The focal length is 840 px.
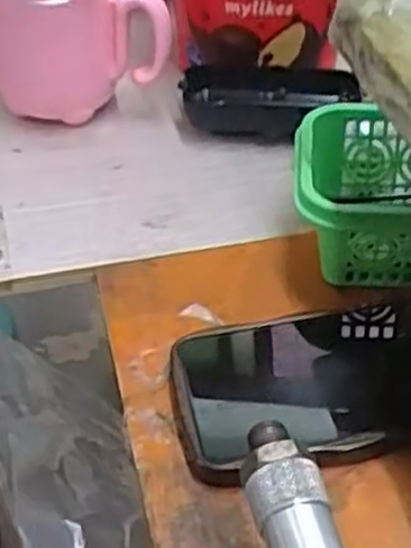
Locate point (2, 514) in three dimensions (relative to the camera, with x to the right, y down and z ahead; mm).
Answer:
(-152, 181, 627)

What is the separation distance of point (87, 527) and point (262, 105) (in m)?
0.297

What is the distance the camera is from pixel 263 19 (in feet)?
1.689

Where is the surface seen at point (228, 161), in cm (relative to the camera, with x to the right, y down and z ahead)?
(1.4, -6.6, 50.6)

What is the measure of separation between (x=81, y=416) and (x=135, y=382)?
0.426 metres

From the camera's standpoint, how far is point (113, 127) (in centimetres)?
52.7

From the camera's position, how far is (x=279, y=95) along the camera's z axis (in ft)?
1.774

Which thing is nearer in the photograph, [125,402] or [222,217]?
[125,402]

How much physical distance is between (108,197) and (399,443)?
8.91 inches

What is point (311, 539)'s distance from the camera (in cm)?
23.1

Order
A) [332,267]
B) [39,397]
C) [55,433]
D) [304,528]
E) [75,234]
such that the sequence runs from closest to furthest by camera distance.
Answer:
[304,528] → [332,267] → [75,234] → [55,433] → [39,397]

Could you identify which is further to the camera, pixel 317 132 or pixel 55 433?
pixel 55 433

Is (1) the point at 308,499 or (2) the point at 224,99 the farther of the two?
(2) the point at 224,99

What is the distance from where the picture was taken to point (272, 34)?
0.523 metres

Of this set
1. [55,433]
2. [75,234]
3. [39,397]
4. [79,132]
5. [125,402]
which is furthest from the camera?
[39,397]

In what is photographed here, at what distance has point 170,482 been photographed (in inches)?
13.18

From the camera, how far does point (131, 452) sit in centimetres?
35.0

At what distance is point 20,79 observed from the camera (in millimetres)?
624

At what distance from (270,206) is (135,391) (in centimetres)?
14.7

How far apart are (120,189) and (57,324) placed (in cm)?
93.4

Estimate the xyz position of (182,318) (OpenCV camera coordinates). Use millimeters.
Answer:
(-11, 21, 400)

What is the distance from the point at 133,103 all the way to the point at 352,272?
209 mm

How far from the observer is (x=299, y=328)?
0.419 m
